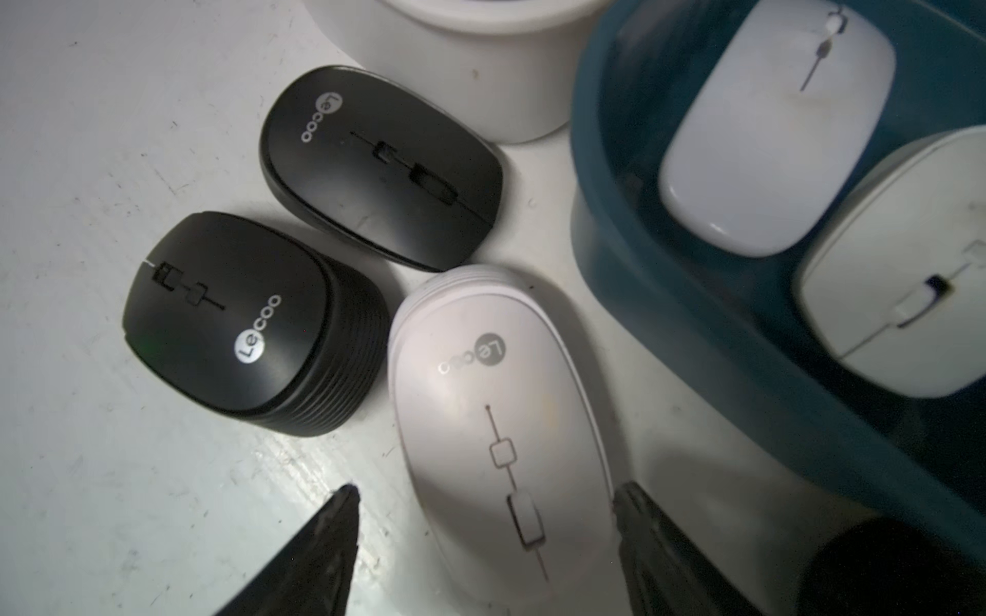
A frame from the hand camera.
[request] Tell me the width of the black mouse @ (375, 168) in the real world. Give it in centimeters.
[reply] 5.5
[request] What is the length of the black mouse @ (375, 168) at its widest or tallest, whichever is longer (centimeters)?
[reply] 8.8
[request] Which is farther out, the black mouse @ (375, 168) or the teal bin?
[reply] black mouse
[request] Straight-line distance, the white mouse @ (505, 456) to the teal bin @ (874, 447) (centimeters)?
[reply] 7.4
